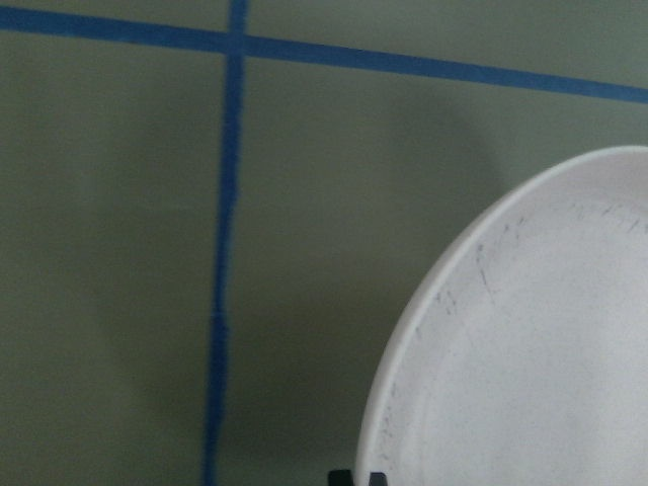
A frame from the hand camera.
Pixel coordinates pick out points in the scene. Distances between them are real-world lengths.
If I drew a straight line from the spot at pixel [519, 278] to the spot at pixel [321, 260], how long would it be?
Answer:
10 cm
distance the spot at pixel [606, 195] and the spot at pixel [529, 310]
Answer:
6 cm
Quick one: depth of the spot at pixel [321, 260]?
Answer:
26 cm
